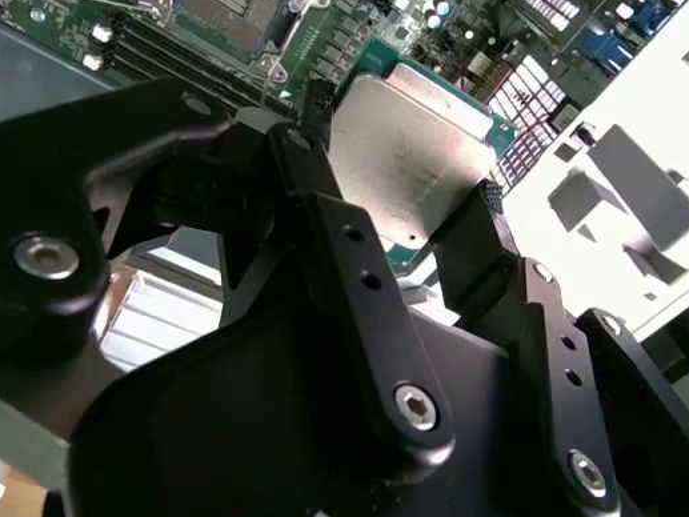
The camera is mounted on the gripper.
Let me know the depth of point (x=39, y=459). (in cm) 6.2 centimeters
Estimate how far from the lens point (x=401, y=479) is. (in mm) 66 millimeters
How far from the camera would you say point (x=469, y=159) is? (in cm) 15.0 centimeters
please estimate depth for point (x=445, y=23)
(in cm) 34.4 centimeters
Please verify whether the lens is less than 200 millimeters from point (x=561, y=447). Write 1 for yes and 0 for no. 1
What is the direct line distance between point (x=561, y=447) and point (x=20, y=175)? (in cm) 8.6 centimeters
